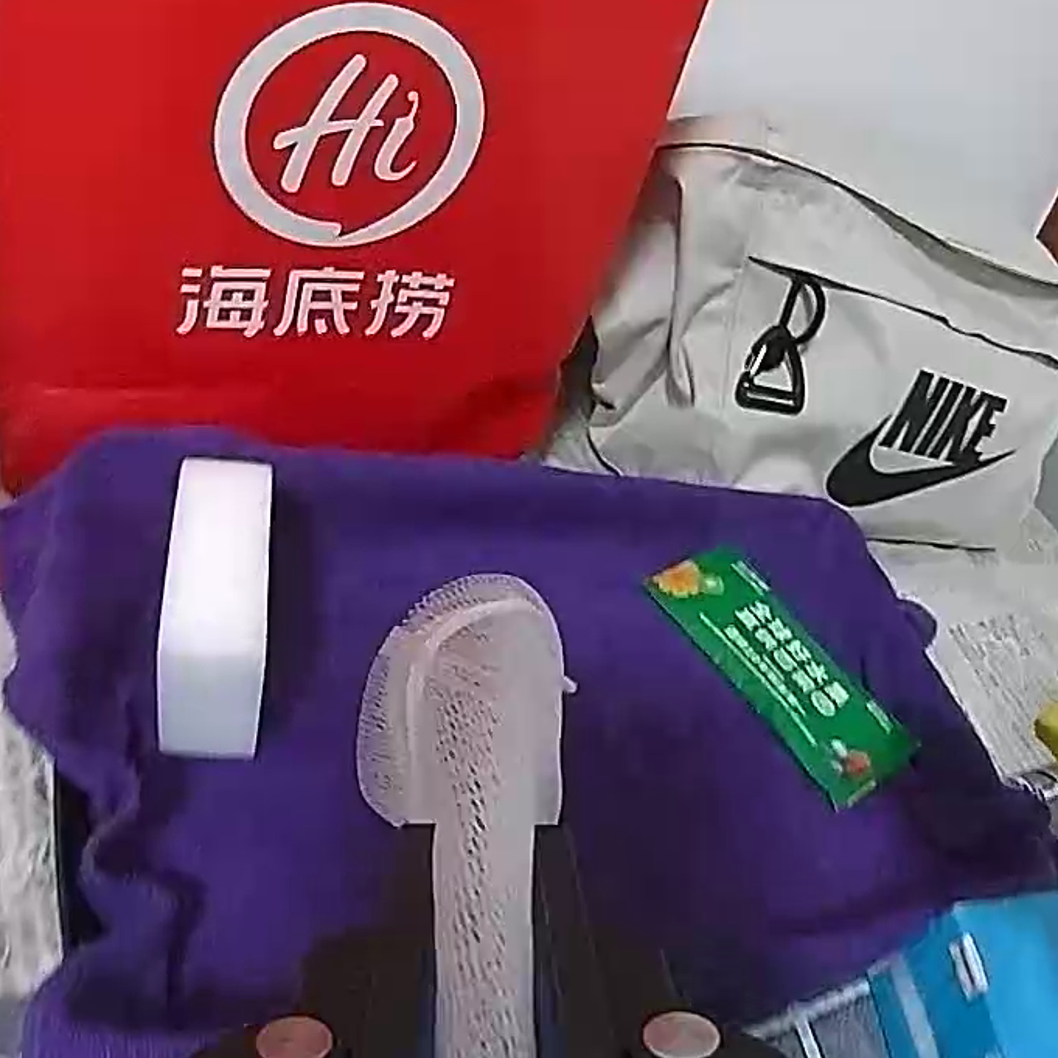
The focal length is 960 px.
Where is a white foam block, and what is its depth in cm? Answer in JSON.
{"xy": [218, 605], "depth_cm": 25.9}
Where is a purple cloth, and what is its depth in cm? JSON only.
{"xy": [650, 808], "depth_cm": 32.1}
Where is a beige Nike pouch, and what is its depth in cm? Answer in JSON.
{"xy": [867, 342], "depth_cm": 40.1}
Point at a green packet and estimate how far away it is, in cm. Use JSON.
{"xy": [779, 690], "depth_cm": 36.9}
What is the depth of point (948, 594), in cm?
47.8
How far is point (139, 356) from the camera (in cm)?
30.9
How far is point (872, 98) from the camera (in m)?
0.481
